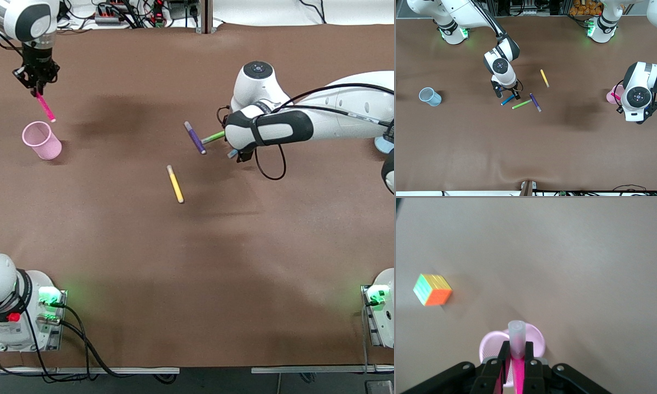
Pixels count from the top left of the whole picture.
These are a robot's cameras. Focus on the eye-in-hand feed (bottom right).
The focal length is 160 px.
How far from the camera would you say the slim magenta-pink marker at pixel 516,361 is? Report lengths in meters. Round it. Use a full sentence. From the lens, the slim magenta-pink marker at pixel 516,361 is about 0.15 m away.
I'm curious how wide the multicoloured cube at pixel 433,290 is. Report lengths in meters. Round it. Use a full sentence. The width of the multicoloured cube at pixel 433,290 is 0.10 m.
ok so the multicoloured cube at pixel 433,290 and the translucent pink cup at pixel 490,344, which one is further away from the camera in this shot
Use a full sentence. Of the multicoloured cube at pixel 433,290 and the translucent pink cup at pixel 490,344, the one farther from the camera is the multicoloured cube.
